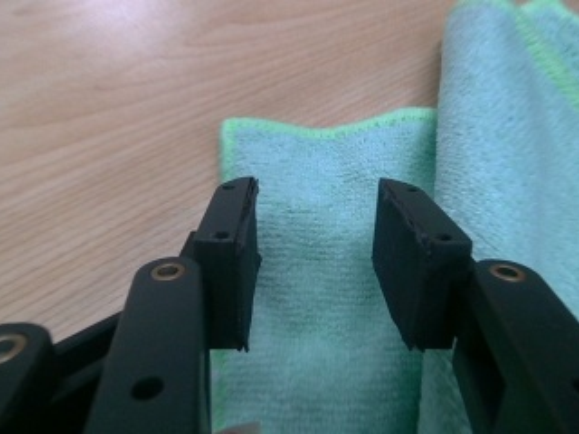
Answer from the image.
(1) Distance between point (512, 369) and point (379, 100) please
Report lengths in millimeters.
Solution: 117
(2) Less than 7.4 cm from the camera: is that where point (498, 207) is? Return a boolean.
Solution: false
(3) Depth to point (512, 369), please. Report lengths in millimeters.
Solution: 55
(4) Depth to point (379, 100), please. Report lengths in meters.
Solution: 0.151
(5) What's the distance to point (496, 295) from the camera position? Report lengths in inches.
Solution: 2.5
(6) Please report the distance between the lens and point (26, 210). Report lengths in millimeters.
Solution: 123
